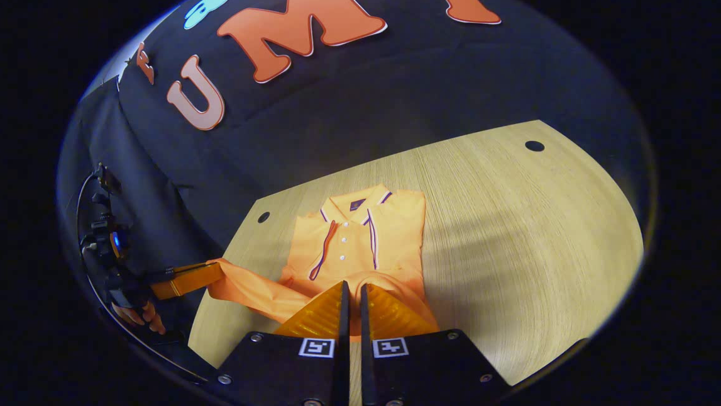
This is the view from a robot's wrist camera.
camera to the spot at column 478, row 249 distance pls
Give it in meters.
0.258 meters
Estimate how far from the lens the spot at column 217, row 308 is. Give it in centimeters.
37.5 centimeters
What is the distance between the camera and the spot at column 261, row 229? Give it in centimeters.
58.6 centimeters
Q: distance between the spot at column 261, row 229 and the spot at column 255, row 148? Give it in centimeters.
30.7 centimeters
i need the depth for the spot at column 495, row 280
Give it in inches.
8.2 inches
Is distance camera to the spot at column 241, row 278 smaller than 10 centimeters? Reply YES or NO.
NO
